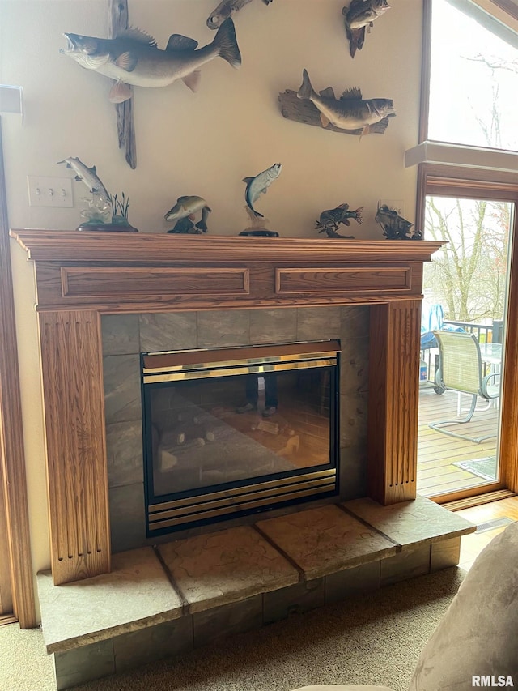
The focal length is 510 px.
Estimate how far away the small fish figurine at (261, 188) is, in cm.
198.9
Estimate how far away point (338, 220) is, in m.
2.189
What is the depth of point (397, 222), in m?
2.336
